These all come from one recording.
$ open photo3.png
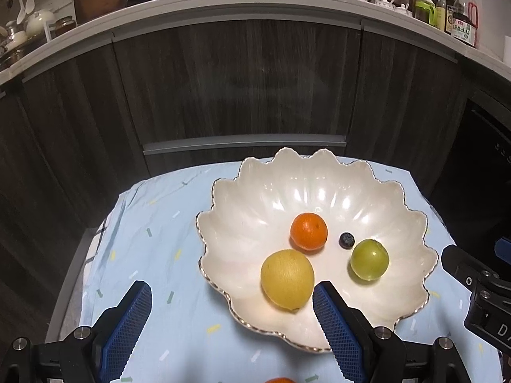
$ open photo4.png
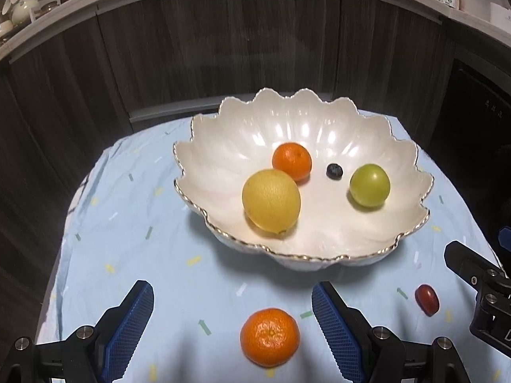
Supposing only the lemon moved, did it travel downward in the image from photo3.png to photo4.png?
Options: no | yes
no
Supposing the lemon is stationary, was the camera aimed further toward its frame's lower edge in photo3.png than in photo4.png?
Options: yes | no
no
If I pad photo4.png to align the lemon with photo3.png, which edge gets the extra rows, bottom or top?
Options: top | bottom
top
